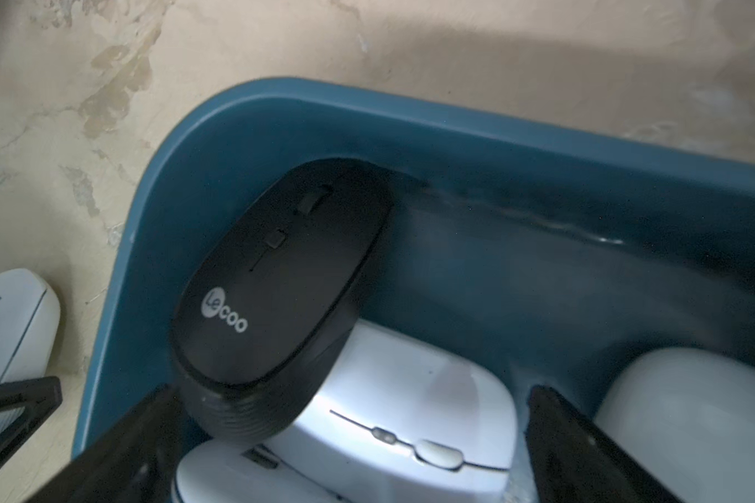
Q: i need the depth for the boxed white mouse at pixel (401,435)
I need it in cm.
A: approx. 12.5 cm
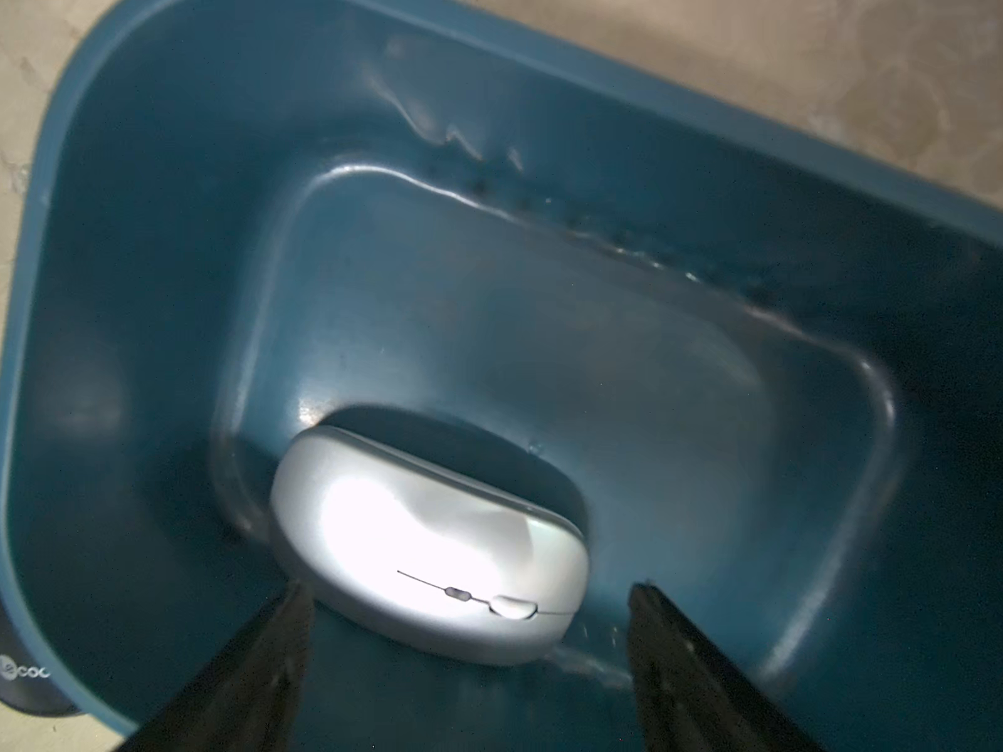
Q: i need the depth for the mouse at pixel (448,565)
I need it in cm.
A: approx. 12.7 cm
